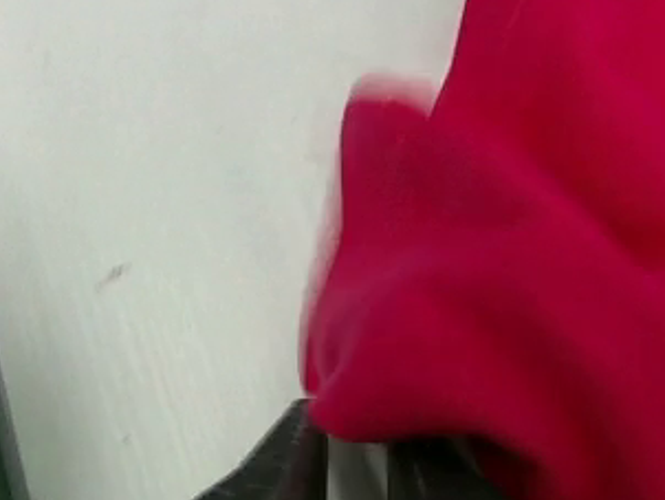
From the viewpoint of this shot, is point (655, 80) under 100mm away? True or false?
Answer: false
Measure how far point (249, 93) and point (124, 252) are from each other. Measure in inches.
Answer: 1.6in
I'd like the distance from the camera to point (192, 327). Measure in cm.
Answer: 17.0cm
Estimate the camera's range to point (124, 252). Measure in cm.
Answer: 17.9cm
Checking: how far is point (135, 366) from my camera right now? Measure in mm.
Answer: 174mm
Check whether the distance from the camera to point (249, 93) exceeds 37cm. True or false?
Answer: false
